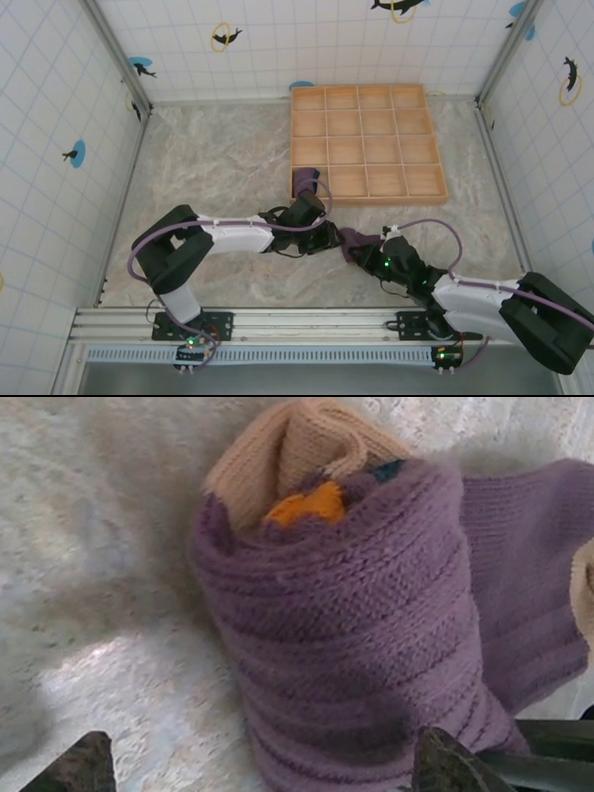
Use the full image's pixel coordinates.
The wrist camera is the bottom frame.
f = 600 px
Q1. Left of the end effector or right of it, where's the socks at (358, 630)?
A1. Right

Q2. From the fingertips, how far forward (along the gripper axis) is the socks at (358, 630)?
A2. 0.007 m

